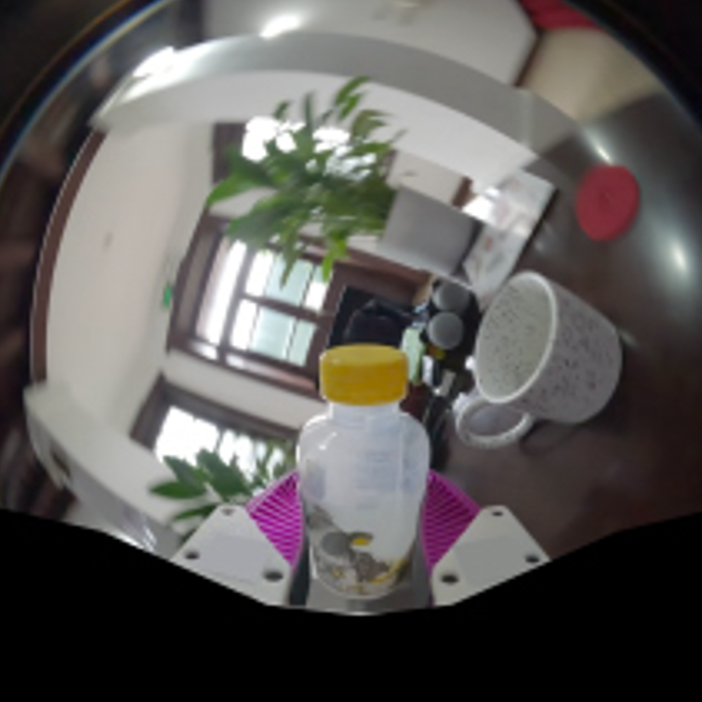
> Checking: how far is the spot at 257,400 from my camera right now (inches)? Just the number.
134.9
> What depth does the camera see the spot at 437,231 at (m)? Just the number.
0.479
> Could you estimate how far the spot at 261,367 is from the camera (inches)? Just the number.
138.7
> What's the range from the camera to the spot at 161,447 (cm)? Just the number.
307.7
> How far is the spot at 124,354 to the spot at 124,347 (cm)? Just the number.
8.7
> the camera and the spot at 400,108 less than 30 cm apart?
no
